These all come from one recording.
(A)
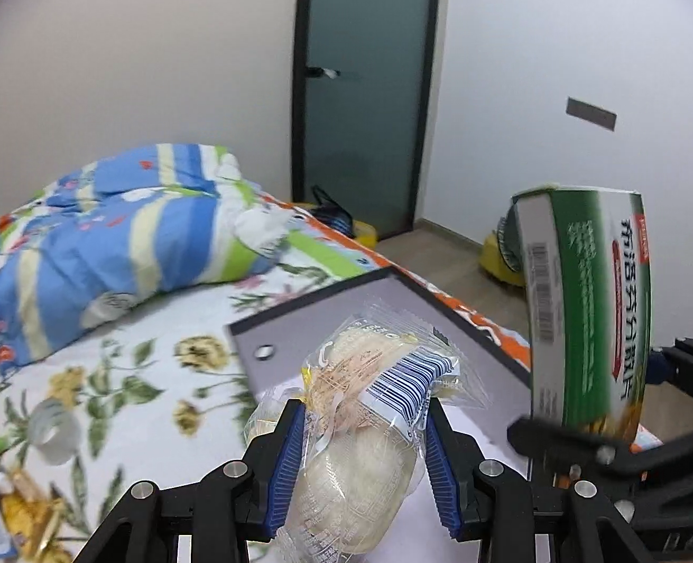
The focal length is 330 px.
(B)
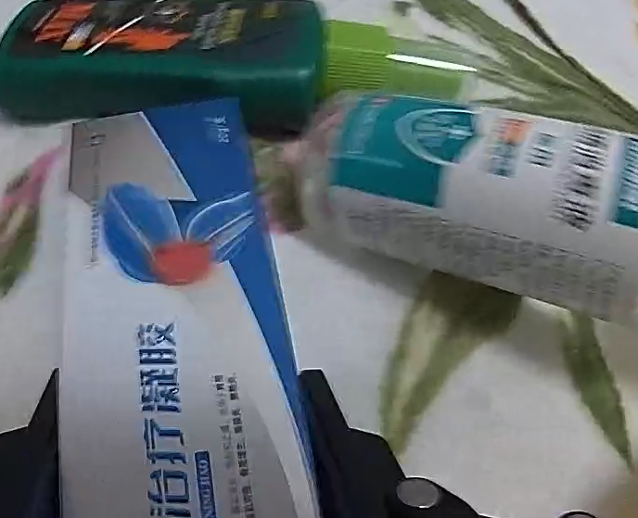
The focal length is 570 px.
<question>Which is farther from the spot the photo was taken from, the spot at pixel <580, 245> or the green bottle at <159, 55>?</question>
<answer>green bottle at <159, 55></answer>
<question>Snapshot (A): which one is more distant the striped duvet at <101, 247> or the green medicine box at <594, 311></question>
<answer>striped duvet</answer>
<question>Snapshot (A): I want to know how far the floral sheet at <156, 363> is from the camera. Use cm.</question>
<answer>40.2</answer>
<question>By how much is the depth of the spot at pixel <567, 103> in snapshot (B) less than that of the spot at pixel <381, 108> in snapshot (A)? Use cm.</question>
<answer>130.0</answer>
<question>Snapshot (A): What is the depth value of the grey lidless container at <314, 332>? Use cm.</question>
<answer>36.9</answer>
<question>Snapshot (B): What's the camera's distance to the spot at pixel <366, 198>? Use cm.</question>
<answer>12.3</answer>
